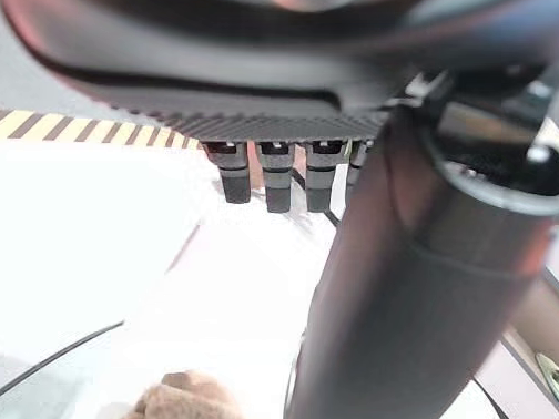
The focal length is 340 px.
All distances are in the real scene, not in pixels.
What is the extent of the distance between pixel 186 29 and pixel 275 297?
270 mm

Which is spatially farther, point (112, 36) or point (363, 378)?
point (363, 378)

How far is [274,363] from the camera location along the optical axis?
26.1 centimetres

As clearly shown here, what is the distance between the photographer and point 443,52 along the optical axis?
0.152ft

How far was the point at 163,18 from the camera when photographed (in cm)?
4.7

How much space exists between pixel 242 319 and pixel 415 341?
0.218 meters

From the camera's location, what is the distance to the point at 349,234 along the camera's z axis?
0.069 metres

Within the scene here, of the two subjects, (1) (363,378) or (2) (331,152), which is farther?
(2) (331,152)

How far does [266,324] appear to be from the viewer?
279mm

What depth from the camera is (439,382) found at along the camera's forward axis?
6.9 cm

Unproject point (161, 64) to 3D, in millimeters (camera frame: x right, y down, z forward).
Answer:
(-17, -21, 52)

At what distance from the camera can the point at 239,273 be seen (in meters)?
0.286

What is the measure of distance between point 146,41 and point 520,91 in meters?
0.055

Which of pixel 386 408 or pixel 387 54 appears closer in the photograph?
pixel 387 54

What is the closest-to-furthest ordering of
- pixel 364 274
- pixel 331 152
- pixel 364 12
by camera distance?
pixel 364 12 → pixel 364 274 → pixel 331 152

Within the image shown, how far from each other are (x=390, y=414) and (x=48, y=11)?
0.099 metres

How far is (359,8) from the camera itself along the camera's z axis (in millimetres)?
43

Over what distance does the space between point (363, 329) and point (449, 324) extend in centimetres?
1.7

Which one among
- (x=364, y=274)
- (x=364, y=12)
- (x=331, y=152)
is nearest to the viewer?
(x=364, y=12)

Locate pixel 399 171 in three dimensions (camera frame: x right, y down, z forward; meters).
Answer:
(0.020, -0.006, 0.055)

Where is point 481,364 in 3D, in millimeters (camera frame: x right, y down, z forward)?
(43, 33, 68)

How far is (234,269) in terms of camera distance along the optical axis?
0.284m
